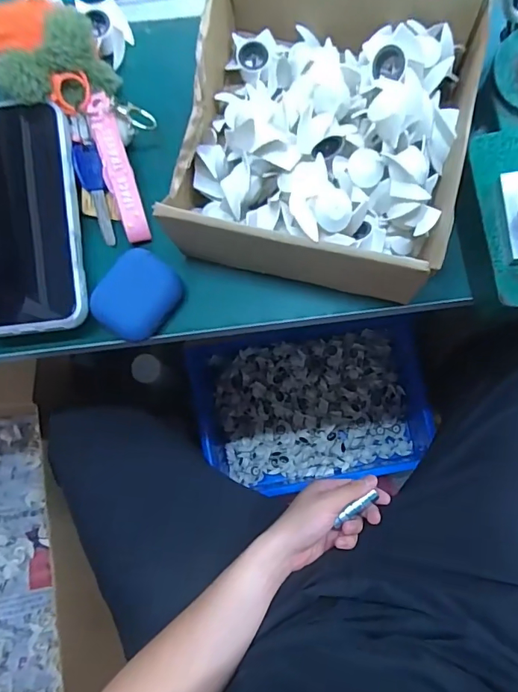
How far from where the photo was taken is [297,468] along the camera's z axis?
99.7 centimetres

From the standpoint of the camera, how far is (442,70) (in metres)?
0.345

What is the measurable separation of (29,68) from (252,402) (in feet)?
2.376

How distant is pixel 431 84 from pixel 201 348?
2.524ft

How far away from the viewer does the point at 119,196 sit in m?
0.383

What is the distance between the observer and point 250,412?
100.8 centimetres

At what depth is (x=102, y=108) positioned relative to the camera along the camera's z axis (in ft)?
1.277

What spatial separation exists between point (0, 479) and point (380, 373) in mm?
770

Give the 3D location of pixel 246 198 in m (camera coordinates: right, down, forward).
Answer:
(-0.004, -0.099, 0.356)

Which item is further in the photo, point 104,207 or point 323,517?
point 323,517

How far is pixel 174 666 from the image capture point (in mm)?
377

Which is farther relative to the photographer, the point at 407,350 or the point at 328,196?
the point at 407,350

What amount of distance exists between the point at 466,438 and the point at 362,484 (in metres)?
0.135

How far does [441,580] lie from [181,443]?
1.159 ft

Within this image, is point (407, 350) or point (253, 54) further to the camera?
point (407, 350)

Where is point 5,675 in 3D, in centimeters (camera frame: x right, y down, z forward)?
(-43.8, 58.3, 77.2)

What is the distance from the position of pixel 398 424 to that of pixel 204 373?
0.459 metres

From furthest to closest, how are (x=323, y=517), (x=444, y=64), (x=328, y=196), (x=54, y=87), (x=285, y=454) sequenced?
1. (x=285, y=454)
2. (x=323, y=517)
3. (x=54, y=87)
4. (x=444, y=64)
5. (x=328, y=196)

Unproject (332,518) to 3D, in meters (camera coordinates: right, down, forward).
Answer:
(0.082, 0.190, 0.464)

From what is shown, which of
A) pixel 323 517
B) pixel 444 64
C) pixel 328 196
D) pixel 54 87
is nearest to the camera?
pixel 328 196

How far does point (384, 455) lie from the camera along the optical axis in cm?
100.3

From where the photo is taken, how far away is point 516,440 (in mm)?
461

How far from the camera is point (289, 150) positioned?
33.9 centimetres
